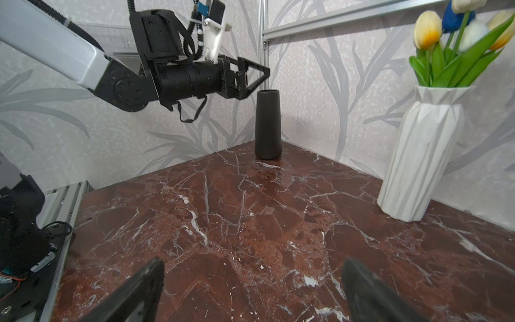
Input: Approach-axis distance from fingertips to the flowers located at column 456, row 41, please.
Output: around 0.243 metres
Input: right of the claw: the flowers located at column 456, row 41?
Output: yes
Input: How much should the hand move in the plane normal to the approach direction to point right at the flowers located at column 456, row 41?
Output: right 0.302 metres, then up 0.115 metres
